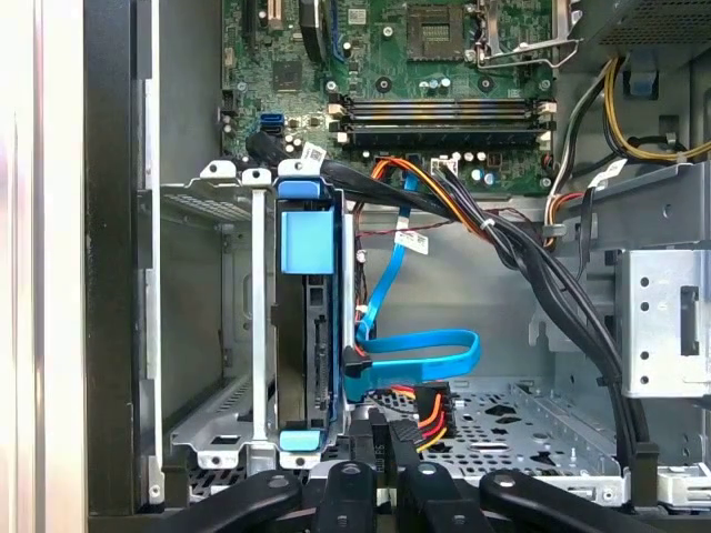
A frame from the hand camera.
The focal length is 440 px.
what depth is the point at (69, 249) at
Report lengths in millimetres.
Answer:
The depth is 349 mm.
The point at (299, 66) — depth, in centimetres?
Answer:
The point at (299, 66) sits about 32.6 cm away.
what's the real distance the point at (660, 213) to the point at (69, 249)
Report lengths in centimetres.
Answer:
40.0 cm
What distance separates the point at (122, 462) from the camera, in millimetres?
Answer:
The point at (122, 462) sits about 172 mm away.
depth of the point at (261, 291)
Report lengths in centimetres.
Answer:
The point at (261, 291) sits about 18.9 cm away.
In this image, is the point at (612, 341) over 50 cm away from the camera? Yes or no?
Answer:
no
